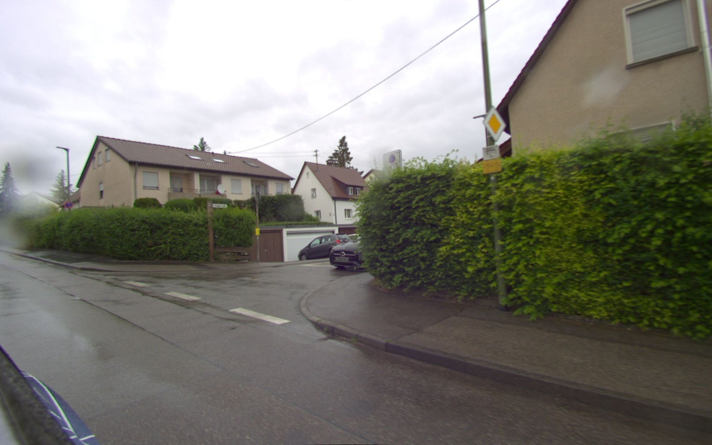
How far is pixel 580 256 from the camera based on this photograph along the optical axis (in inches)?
197

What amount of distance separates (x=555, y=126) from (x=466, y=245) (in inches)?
189

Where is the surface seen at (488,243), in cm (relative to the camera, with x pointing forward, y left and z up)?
(601, -224, -35)

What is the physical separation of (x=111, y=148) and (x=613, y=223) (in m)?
34.2

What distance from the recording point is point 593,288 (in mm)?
4907

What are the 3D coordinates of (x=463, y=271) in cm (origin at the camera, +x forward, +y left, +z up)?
(625, -192, -83)

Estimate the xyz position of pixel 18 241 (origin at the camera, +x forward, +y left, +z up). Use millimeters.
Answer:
(33734, 30270, -1790)

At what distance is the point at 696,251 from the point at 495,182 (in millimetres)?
2485

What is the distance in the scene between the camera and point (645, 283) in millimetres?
4554

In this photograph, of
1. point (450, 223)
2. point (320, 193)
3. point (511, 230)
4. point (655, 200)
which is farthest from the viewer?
point (320, 193)

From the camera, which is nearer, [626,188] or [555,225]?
[626,188]

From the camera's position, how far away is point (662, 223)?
14.2 ft

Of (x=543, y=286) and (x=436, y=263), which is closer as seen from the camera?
(x=543, y=286)

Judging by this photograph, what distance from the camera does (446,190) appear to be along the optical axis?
256 inches

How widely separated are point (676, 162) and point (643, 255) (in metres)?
1.11

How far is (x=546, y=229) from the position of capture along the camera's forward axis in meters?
5.20

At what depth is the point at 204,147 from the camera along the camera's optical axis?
60541mm

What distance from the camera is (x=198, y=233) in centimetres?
1611

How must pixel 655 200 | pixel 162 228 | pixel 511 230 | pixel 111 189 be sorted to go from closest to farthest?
pixel 655 200 < pixel 511 230 < pixel 162 228 < pixel 111 189

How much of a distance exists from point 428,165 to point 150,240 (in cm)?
1356

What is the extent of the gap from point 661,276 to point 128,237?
1742 cm

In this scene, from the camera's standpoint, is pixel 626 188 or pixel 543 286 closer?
pixel 626 188

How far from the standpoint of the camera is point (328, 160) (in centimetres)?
7249
